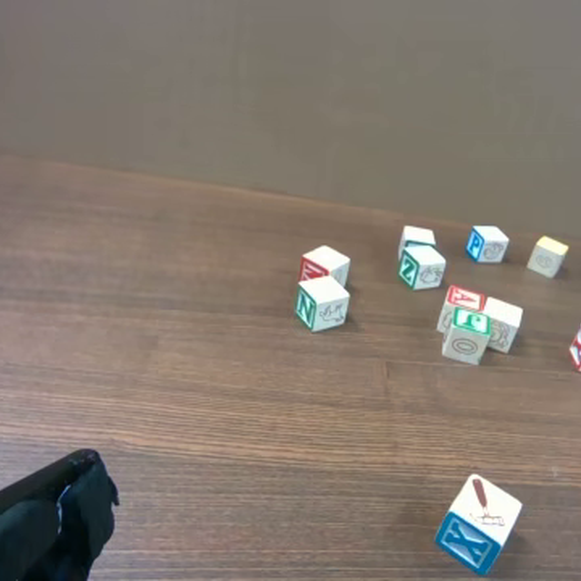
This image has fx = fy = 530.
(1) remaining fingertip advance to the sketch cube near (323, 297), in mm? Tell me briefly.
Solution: About 281 mm, forward only.
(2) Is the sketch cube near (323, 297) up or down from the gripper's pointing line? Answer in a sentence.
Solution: It's down in the gripper's frame.
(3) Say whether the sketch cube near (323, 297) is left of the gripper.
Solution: yes
